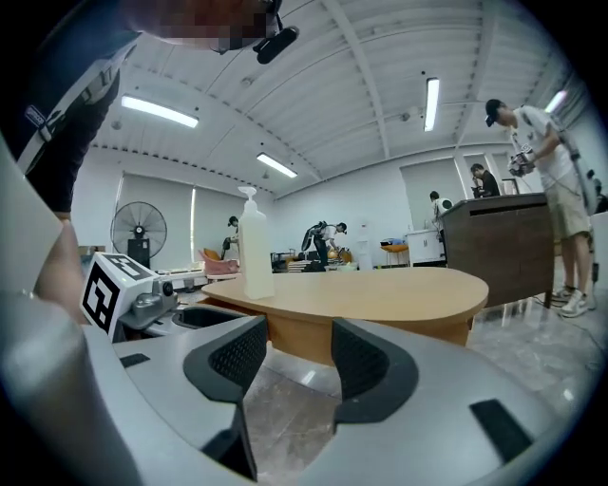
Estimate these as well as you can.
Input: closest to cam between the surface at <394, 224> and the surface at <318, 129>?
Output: the surface at <318, 129>
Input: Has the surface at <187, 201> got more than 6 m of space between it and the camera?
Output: nope
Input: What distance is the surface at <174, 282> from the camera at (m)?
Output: 2.30 m
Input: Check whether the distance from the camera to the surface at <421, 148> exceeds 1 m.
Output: yep
